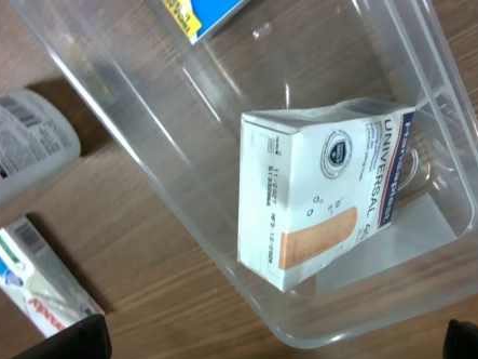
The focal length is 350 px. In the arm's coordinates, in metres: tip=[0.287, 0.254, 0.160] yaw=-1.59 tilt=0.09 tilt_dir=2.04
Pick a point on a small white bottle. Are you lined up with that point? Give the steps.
Small white bottle: pixel (9, 136)
Going straight down, the gripper lands at: (294, 212)
Offset right in the picture ≈ -0.172 m
Offset up in the picture ≈ 0.011 m
Picture right, in the arm's axes = (cos(yaw), sin(yaw)) = (cos(-1.59), sin(-1.59)) = (-0.019, -1.000)
Picture up, in the arm's axes = (-sin(yaw), cos(yaw)) = (1.000, -0.019)
Move = offset right × picture right + offset up × picture up = -0.172 × (-0.019, -1.000) + 0.011 × (1.000, -0.019) = (0.014, 0.172) m
New position = tip + move = (0.287, 0.254) + (0.014, 0.172) = (0.301, 0.426) m
Distance to move = √(0.014² + 0.172²) = 0.173 m
Lined up (within 0.02 m)? 0.173 ≥ 0.02, so no
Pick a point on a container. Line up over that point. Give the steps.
Container: pixel (301, 53)
Going straight down, the gripper lands at: (294, 212)
Offset right in the picture ≈ -0.002 m
Offset up in the picture ≈ 0.053 m
Picture right, in the arm's axes = (cos(yaw), sin(yaw)) = (cos(-1.59), sin(-1.59)) = (-0.019, -1.000)
Picture up, in the arm's axes = (-sin(yaw), cos(yaw)) = (1.000, -0.019)
Move = offset right × picture right + offset up × picture up = -0.002 × (-0.019, -1.000) + 0.053 × (1.000, -0.019) = (0.053, 0.001) m
New position = tip + move = (0.287, 0.254) + (0.053, 0.001) = (0.340, 0.255) m
Distance to move = √(0.053² + 0.001²) = 0.053 m
Lined up already (within 0.02 m)? 0.053 ≥ 0.02, so no
